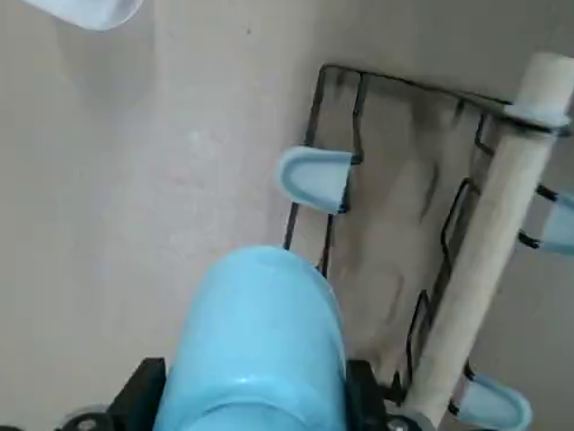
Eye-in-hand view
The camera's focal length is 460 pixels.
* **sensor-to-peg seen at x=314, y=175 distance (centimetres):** 15.4
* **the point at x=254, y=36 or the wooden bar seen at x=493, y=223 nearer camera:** wooden bar seen at x=493, y=223
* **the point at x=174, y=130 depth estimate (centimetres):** 31.2
